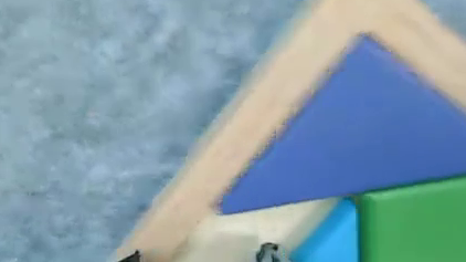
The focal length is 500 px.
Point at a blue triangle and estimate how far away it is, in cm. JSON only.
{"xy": [374, 129], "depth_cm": 10.5}
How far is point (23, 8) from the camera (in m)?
0.10
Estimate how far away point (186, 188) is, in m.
0.11
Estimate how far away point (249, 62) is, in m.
0.11
